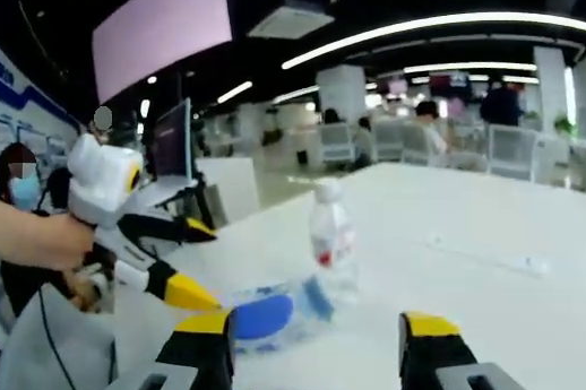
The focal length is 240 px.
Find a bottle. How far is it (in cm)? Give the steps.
Location: (330, 227)
Opposite edges: (313, 245), (354, 241)
Size in the image = √((354 - 313)² + (245 - 241)²) = 41 px
Physical size ≈ 5.5 cm
Distance from the camera = focal length · physical size / size in the image = 240 · 5.5 / 41 = 32.2 cm
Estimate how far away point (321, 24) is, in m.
2.659
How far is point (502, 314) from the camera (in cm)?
22.7
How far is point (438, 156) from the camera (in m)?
1.985
